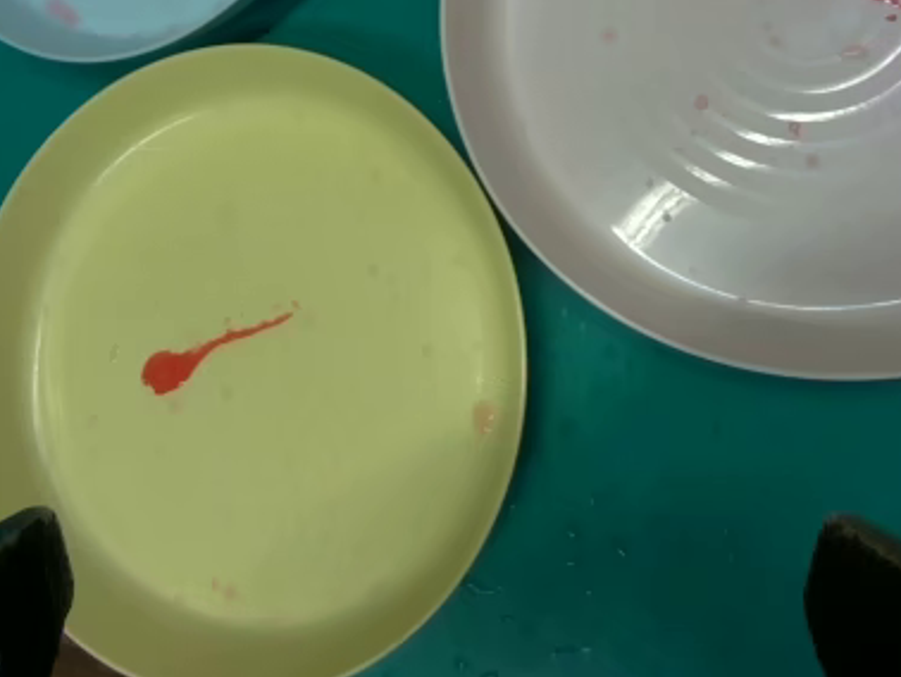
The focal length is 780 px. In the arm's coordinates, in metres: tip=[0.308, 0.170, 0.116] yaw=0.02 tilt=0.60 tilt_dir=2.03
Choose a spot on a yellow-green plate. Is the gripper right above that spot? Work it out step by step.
Yellow-green plate: at (239, 358)
Spot straight below the gripper: (558, 442)
Gap right in the image ≈ -0.098 m
Gap up in the image ≈ 0.022 m
Image right, in the arm's axes = (cos(yaw), sin(yaw)) = (cos(0.02), sin(0.02)) = (1.000, 0.020)
Image up, in the arm's axes = (-sin(yaw), cos(yaw)) = (-0.020, 1.000)
Move = gap right × image right + gap up × image up = -0.098 × (1.000, 0.020) + 0.022 × (-0.020, 1.000) = (-0.098, 0.020) m
New position = tip + move = (0.308, 0.170) + (-0.098, 0.020) = (0.210, 0.190) m
Length of the move = √((-0.098)² + 0.020²) = 0.100 m
Lined up (within 0.02 m)? 0.100 ≥ 0.02, so no
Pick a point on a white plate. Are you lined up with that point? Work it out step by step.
White plate: at (823, 106)
Spot straight below the gripper: (558, 442)
Gap right in the image ≈ 0.068 m
Gap up in the image ≈ 0.085 m
Image right, in the arm's axes = (cos(yaw), sin(yaw)) = (cos(0.02), sin(0.02)) = (1.000, 0.020)
Image up, in the arm's axes = (-sin(yaw), cos(yaw)) = (-0.020, 1.000)
Move = gap right × image right + gap up × image up = 0.068 × (1.000, 0.020) + 0.085 × (-0.020, 1.000) = (0.066, 0.086) m
New position = tip + move = (0.308, 0.170) + (0.066, 0.086) = (0.374, 0.256) m
Length of the move = √(0.066² + 0.086²) = 0.108 m
Lined up (within 0.02 m)? 0.108 ≥ 0.02, so no
